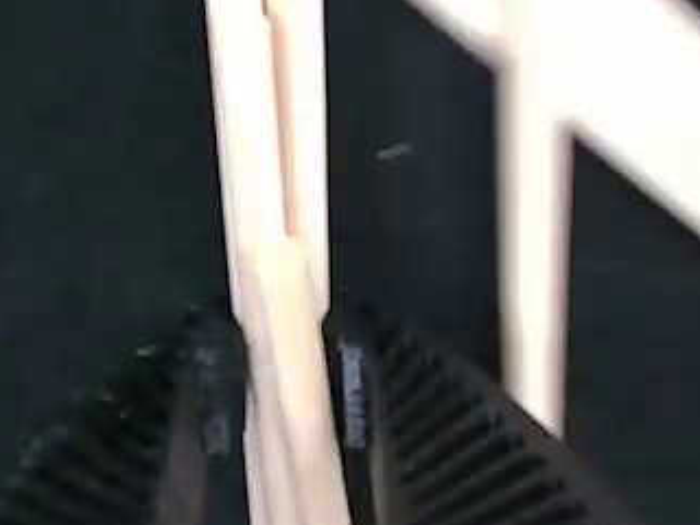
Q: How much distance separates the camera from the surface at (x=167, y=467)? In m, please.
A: Roughly 0.103 meters
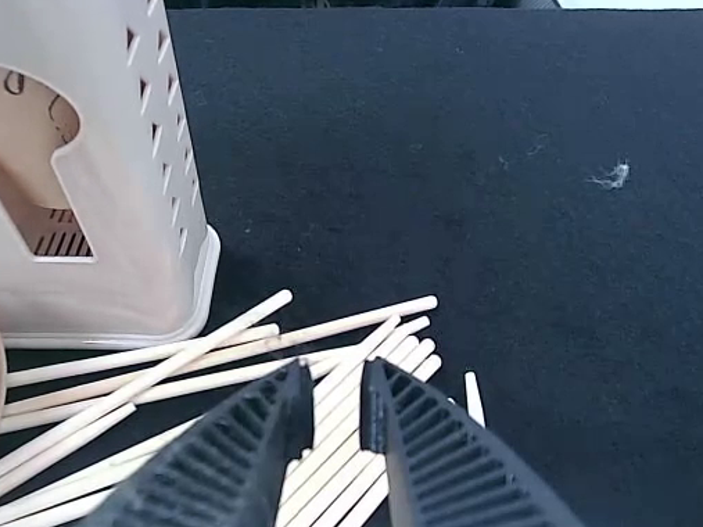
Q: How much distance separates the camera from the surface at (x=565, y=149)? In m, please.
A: Roughly 0.308 meters
